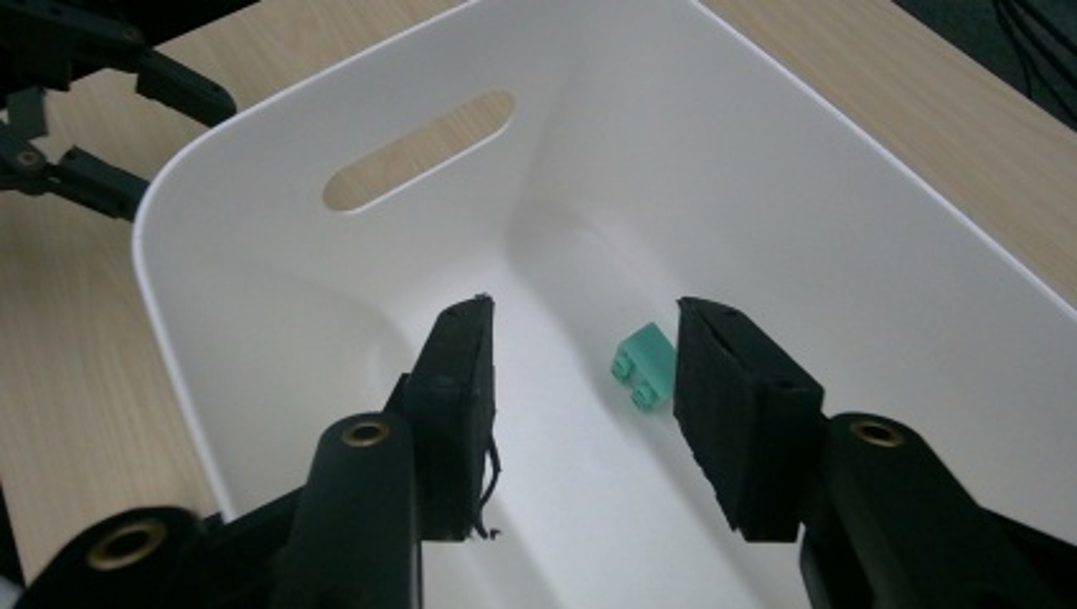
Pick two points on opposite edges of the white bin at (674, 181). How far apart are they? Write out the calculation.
Physical size: about 22.0 cm
Edges: (148, 304), (1065, 304)
Size in pixels = 1065 - 148 = 917 px
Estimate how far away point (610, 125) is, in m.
0.239
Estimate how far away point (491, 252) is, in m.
0.293
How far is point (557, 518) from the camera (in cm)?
24.8
